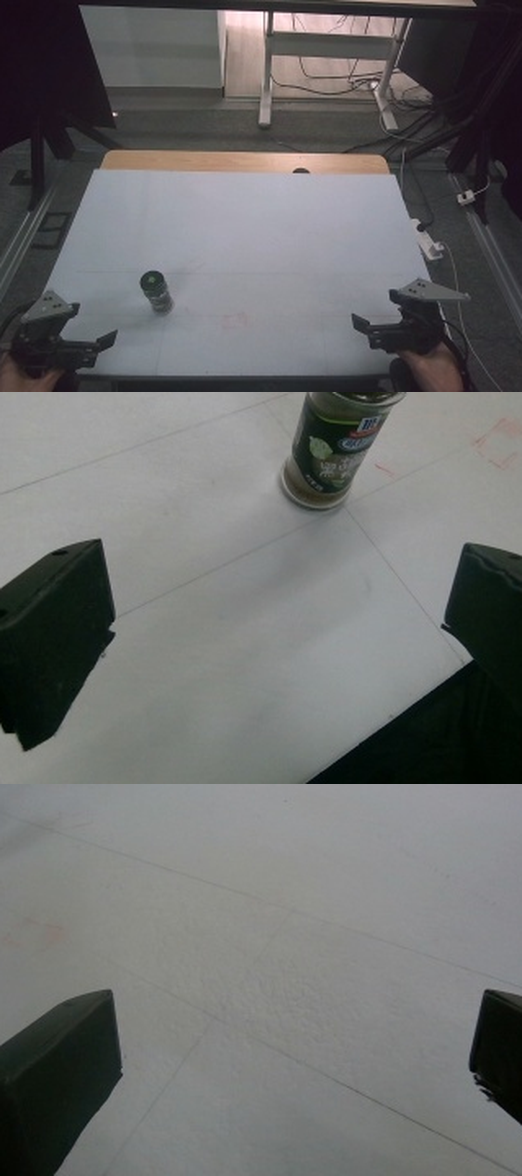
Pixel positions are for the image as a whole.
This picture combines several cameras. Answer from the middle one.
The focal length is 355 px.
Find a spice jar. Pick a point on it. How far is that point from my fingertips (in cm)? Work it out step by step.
Where the fingertips would meet: at (273, 572), depth ≈ 10.8 cm
Spice jar: at (336, 448), depth ≈ 15.9 cm
Ahead = object depth - fingertip depth = 15.9 - 10.8 = 5.1 cm
Right of the fingertips ≈ 3.1 cm
Down from the fingertips ≈ -5.8 cm
Straight-line distance = sqrt(ahead^2 + right^2 + down^2) = sqrt(5.1^2 + 3.1^2 + (-5.8)^2) = 8.3 cm
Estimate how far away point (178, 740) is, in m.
0.15
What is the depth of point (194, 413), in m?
0.23
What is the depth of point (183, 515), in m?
0.20
